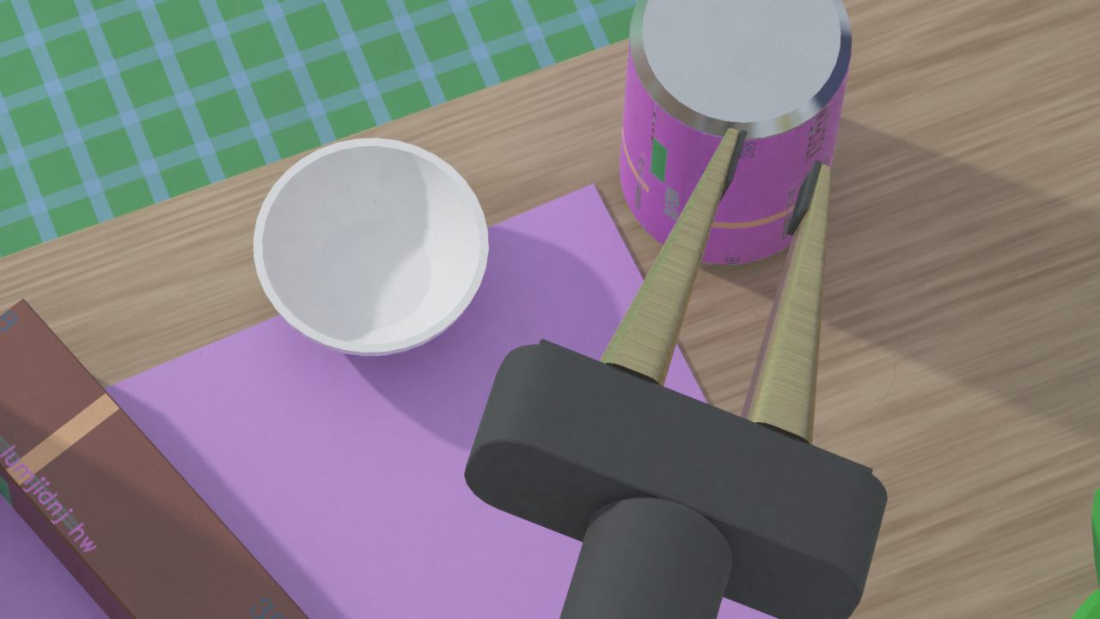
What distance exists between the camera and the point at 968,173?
5.438 ft

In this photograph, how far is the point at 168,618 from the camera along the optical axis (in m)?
1.546

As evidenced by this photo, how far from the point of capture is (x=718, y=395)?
63.84 inches

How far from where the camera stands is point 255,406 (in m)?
1.614

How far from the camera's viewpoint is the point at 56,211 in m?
2.546

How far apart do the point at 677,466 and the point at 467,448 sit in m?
0.226

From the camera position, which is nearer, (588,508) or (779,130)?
(588,508)

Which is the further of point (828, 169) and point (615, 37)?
point (615, 37)

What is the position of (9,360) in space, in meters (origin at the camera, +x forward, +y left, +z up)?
(1.582, 0.183, -0.017)

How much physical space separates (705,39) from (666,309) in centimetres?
15.1

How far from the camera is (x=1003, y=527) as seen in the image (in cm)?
160.4

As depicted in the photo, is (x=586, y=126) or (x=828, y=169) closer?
(x=828, y=169)

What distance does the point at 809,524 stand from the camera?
1.396m

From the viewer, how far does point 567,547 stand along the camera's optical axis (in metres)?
1.596

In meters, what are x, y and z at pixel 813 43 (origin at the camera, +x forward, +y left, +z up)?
(1.553, -0.087, 0.088)

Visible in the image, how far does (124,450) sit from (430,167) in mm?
150

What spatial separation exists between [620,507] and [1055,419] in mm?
282
